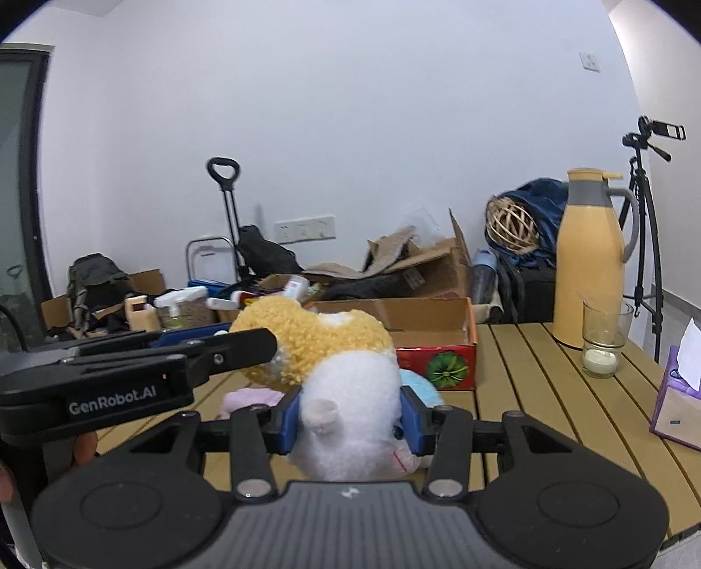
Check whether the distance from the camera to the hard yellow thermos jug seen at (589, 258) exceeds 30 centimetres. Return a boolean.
True
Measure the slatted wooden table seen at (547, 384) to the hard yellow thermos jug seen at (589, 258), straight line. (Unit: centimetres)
21.5 centimetres
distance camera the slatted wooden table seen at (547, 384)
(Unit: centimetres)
38.8 centimetres
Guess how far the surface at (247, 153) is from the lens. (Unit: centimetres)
118.5 centimetres
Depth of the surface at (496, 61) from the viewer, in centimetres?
84.3 centimetres
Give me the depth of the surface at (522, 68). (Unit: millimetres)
825 millimetres
